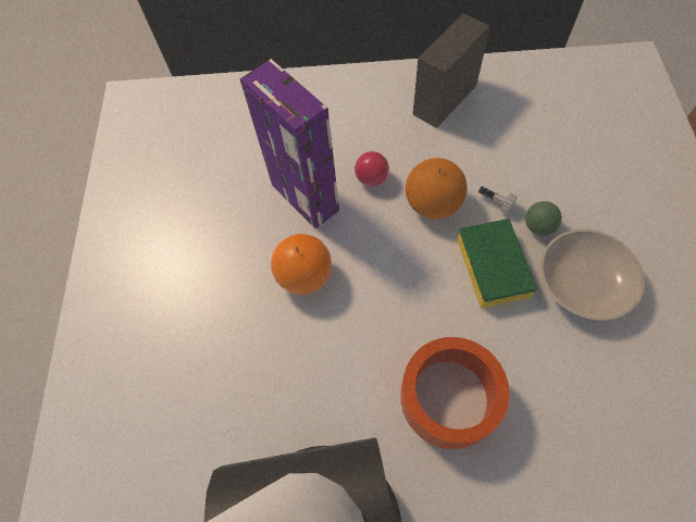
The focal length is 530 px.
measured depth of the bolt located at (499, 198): 625 millimetres
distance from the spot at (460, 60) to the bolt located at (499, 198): 170 millimetres
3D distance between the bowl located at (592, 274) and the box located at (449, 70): 286 millimetres
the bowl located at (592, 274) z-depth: 590 millimetres
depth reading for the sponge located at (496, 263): 577 millimetres
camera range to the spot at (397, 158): 678 millimetres
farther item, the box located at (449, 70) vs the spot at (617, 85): the spot at (617, 85)
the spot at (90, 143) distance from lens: 1534 millimetres
